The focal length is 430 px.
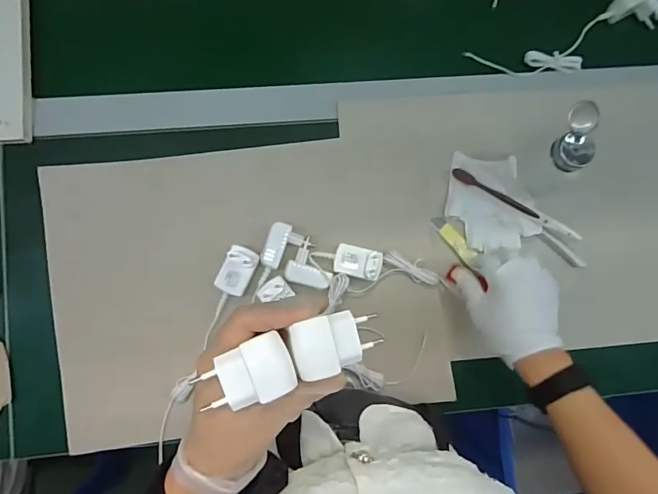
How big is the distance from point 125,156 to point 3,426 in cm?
36.7

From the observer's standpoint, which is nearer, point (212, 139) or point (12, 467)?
point (212, 139)

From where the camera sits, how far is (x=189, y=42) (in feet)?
2.014

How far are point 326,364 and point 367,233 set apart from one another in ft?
1.375

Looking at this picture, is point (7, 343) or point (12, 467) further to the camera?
point (12, 467)

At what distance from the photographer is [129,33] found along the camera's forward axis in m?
0.576

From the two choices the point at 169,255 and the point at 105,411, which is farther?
the point at 169,255

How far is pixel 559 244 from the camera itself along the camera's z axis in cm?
57.9

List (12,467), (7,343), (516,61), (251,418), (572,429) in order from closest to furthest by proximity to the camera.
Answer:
(251,418)
(572,429)
(7,343)
(516,61)
(12,467)

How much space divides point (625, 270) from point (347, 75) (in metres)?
0.527

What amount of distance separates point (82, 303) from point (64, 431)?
156 millimetres

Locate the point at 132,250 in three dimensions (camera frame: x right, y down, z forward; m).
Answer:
(-0.274, 0.005, 0.596)

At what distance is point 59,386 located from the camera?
525 millimetres

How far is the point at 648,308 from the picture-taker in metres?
0.658

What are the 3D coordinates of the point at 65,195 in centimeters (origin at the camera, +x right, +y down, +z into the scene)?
(-33.2, -6.4, 53.9)

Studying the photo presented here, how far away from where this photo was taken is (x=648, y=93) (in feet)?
2.102

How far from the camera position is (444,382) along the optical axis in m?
0.557

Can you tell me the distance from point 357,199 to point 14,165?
46.7 cm

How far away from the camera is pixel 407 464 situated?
29.3 cm

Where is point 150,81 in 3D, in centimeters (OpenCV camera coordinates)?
(-24.9, -23.1, 59.9)

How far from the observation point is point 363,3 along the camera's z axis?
2.102 feet

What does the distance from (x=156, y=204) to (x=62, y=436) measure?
0.317 meters

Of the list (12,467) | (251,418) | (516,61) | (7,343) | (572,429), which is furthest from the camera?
(12,467)
